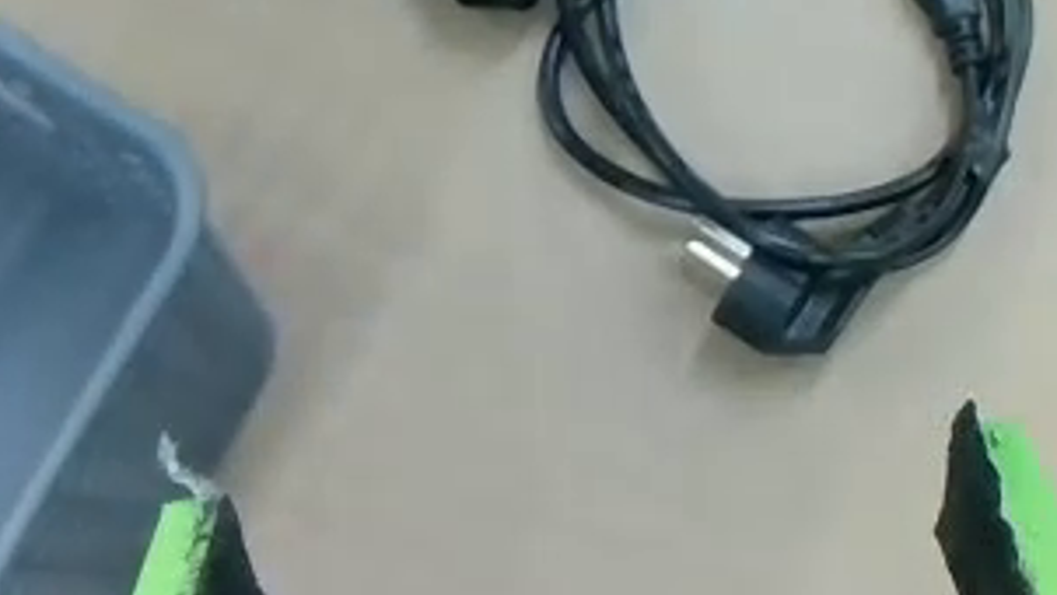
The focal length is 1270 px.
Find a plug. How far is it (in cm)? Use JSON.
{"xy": [785, 313], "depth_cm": 35.5}
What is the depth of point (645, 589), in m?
0.352
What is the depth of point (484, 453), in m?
0.362
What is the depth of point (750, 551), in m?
0.357
